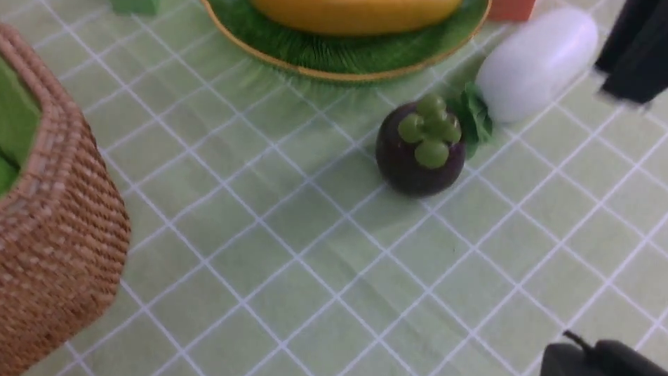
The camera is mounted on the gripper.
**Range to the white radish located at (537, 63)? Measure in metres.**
0.477 metres

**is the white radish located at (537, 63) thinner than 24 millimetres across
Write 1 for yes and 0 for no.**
0

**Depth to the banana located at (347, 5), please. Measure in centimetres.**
48.4 centimetres

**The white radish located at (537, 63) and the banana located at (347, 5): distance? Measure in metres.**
0.150 metres

